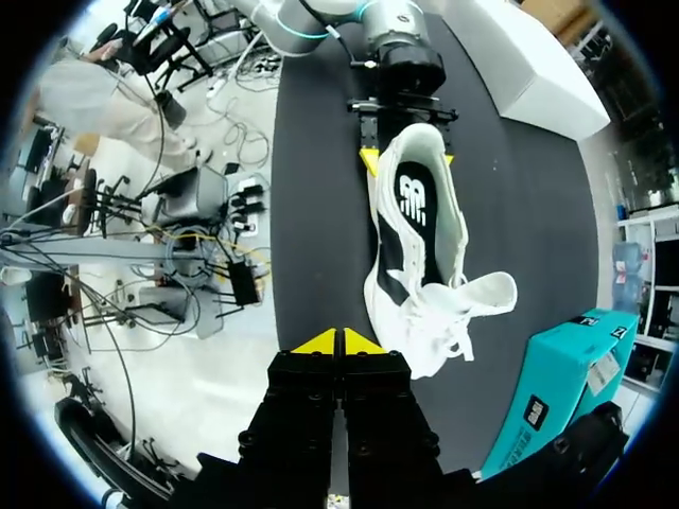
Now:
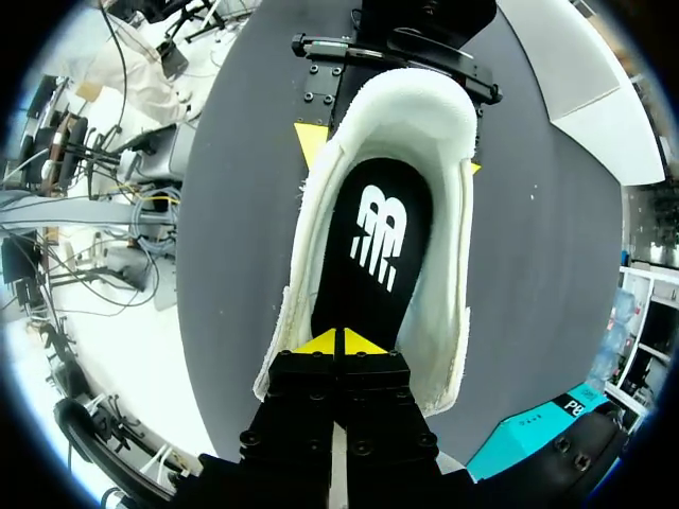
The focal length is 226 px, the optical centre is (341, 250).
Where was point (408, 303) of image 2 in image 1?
[435, 230]
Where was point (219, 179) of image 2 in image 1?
[303, 189]
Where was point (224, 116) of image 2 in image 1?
[295, 149]
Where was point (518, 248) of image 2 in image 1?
[492, 202]
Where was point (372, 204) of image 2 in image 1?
[406, 184]
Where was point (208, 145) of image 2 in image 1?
[288, 168]
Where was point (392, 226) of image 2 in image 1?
[417, 193]
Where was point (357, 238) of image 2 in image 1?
[402, 201]
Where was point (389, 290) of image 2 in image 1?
[424, 224]
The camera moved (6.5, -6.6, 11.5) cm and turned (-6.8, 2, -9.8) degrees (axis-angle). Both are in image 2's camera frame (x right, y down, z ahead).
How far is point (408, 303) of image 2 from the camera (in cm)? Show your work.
Same point in image 1: (435, 230)
Lens distortion: too large to triangulate
Depth ≈ 13.4 cm
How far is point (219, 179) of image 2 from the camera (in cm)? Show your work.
Same point in image 1: (303, 189)
Lens distortion: too large to triangulate
Depth ≈ 17.3 cm
